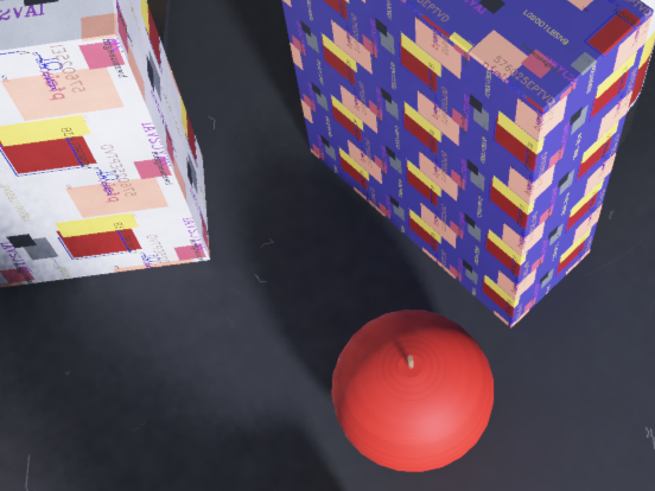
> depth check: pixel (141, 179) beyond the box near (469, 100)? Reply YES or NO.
YES.
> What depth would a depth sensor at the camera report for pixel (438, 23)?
Approx. 46.6 centimetres.
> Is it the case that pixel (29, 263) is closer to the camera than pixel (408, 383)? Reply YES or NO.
NO.
